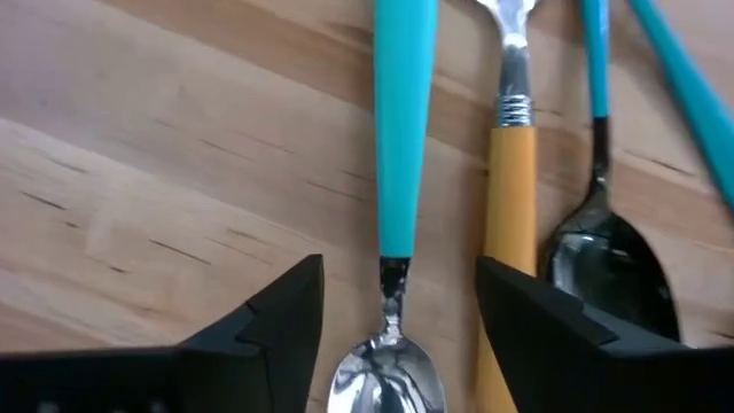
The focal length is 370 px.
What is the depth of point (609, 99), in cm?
11.6
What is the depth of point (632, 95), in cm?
11.6
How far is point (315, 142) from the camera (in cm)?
11.4
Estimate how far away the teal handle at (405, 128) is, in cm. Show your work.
Physical size: about 1.3 cm
Edge pixels: (376, 127), (425, 129)
Apparent size = sqrt((425 - 376)^2 + (129 - 127)^2) = 49 px
Depth = focal length * physical size / apparent size = 370 * 1.3 / 49 = 9.8 cm
